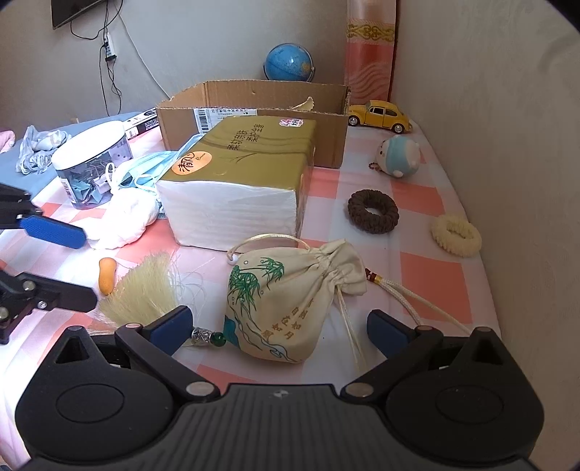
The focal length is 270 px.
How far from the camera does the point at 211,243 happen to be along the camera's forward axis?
0.641ft

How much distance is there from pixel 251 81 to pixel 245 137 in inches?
8.54

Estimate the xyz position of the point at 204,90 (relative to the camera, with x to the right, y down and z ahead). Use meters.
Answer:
(-0.123, -0.252, 0.369)

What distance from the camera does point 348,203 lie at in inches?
8.75

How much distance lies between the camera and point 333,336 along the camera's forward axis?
14.8cm

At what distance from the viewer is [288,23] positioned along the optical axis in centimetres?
90.1

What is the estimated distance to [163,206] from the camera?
17.9 centimetres

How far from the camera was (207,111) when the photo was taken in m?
0.265

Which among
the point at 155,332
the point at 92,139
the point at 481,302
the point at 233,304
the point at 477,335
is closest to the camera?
the point at 477,335

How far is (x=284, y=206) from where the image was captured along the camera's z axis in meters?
0.159

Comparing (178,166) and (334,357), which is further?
(178,166)

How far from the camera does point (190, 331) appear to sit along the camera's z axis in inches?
5.11

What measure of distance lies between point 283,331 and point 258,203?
0.252 ft

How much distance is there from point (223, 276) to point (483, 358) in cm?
16.0

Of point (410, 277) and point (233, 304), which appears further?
point (410, 277)

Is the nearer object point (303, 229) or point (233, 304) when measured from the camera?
point (233, 304)

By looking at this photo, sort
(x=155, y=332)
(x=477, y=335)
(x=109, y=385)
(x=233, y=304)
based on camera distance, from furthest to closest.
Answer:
1. (x=233, y=304)
2. (x=155, y=332)
3. (x=477, y=335)
4. (x=109, y=385)

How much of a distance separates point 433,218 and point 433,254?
50mm

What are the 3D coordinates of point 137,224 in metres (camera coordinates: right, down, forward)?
(-0.116, -0.019, 0.197)

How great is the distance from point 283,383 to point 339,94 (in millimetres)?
362

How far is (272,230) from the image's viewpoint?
17.4 cm

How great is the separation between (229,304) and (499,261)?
0.205m

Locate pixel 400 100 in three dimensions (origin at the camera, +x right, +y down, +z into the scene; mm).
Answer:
(314, -387, 584)
